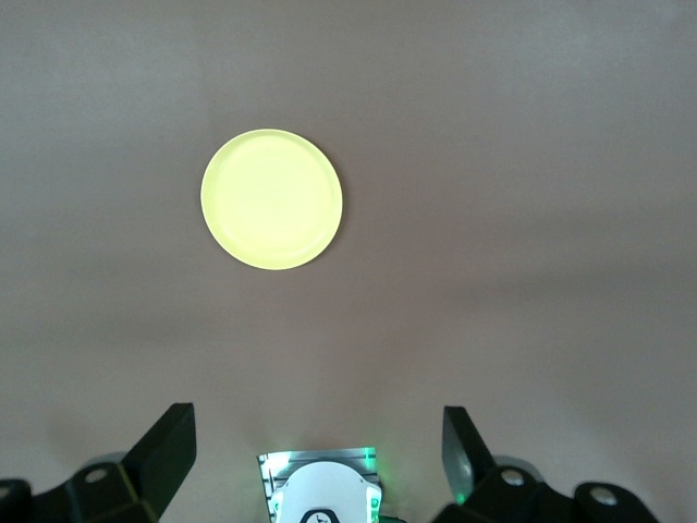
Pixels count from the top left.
**Question:** How much is the width of the yellow plate (inches)? No need to be exact.
**Answer:** Approximately 7 in

